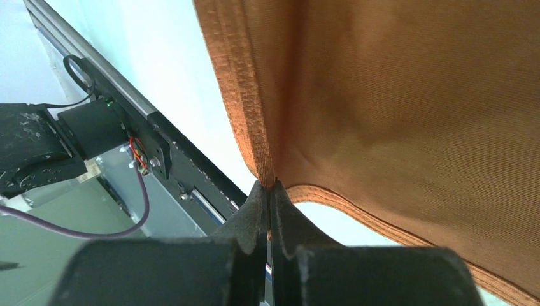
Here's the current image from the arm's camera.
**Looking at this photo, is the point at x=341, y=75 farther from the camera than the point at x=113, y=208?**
no

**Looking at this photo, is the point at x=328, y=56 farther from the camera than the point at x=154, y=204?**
no

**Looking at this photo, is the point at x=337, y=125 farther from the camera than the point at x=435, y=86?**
yes

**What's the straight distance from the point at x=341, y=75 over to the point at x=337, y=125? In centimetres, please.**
It comes to 2.6 cm.

